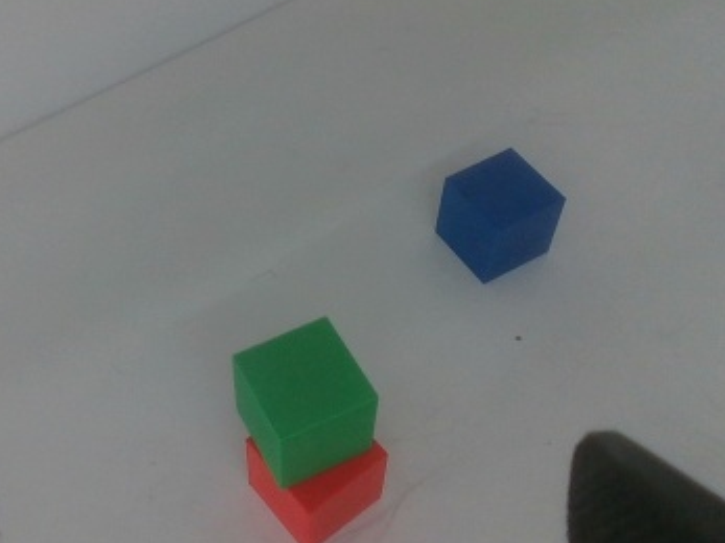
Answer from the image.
camera to the green cube distance pls
(Unit: meters) Leave out the unit.
=> 0.416
Would a move to the left bring the gripper in line with the green cube? (yes/no)
=> No.
